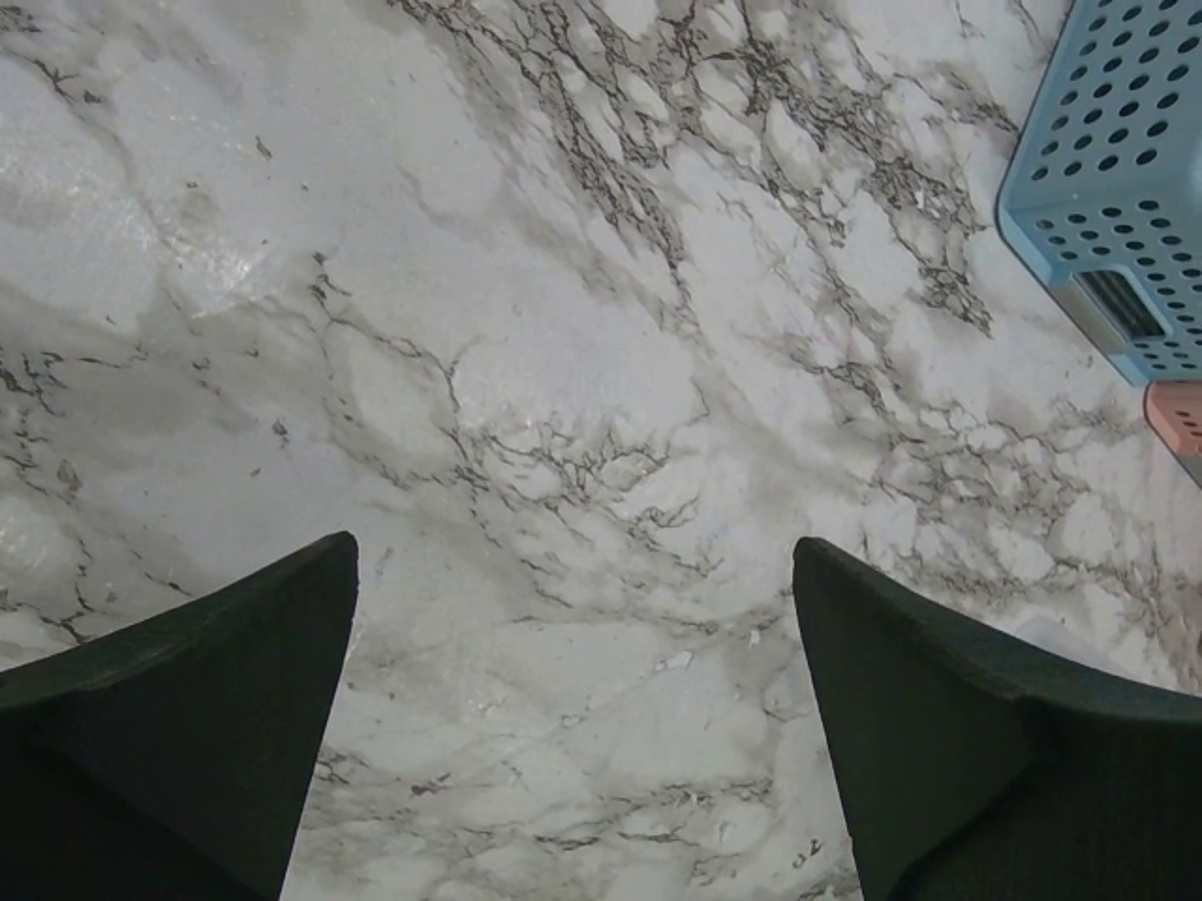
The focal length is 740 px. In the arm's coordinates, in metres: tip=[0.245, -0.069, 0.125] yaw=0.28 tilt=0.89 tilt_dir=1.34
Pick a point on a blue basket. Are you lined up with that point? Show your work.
Blue basket: pixel (1099, 205)
Where the gripper would land if lowered vertically: (410, 478)
Offset right in the picture: about 0.320 m
Offset up in the picture: about 0.114 m
Picture right, in the arm's axes = (cos(yaw), sin(yaw)) = (cos(0.28), sin(0.28)) = (0.961, 0.276)
Picture up, in the arm's axes = (-sin(yaw), cos(yaw)) = (-0.276, 0.961)
Move = offset right * picture right + offset up * picture up = 0.320 * (0.961, 0.276) + 0.114 * (-0.276, 0.961) = (0.276, 0.198) m
Target = tip + move = (0.245, -0.069) + (0.276, 0.198) = (0.521, 0.129) m
Distance to move = sqrt(0.276^2 + 0.198^2) = 0.340 m
Lined up (within 0.02 m)? 0.340 >= 0.02, so no
